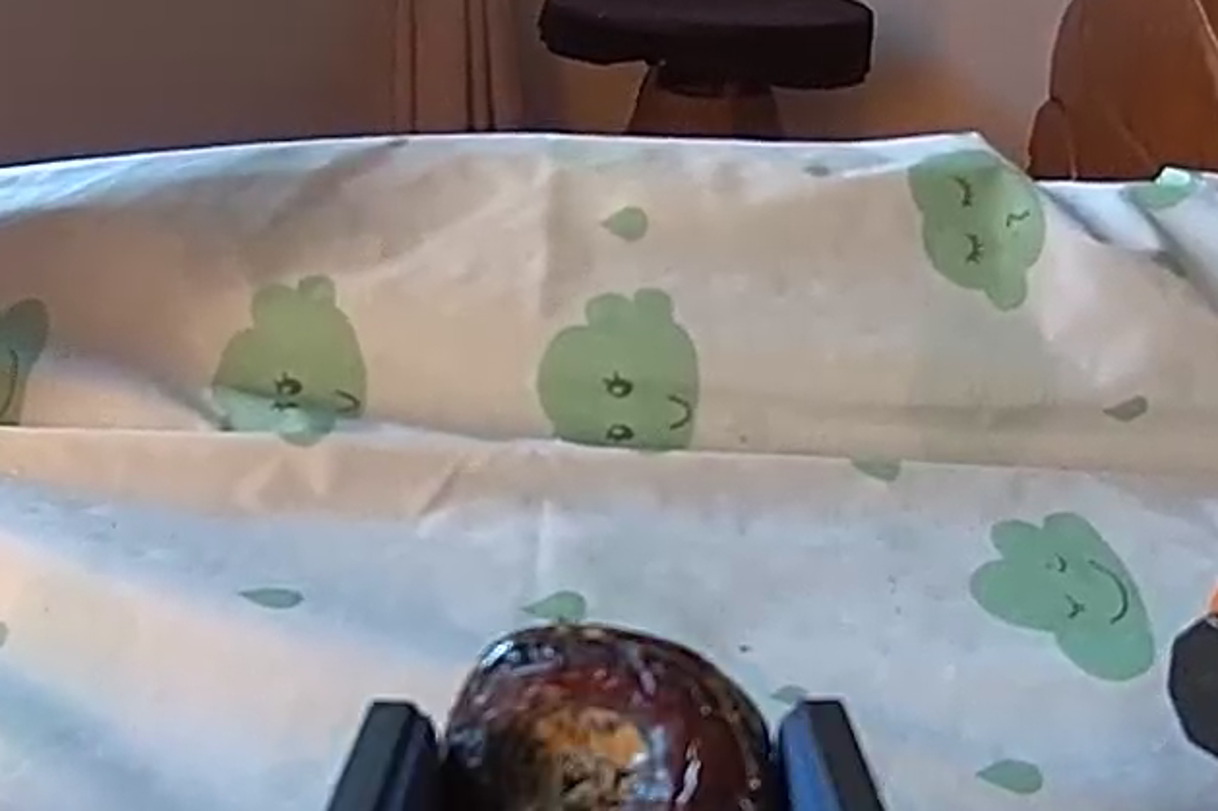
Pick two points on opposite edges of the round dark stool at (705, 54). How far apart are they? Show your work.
True size ≈ 55.0 cm
Opposite edges: (549, 48), (868, 62)
Size in pixels = sqrt((868 - 549)^2 + (62 - 48)^2) = 319 px
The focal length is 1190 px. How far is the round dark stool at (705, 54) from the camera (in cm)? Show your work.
Distance = focal length * true size / size in pixels = 1190 * 55.0 / 319 = 205.2 cm
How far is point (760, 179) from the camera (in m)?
0.352
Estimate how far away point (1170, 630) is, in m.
0.256
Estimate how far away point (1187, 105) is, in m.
1.241
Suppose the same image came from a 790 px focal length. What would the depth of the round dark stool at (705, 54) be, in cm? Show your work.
Distance = focal length * true size / size in pixels = 790 * 55.0 / 319 = 136.2 cm
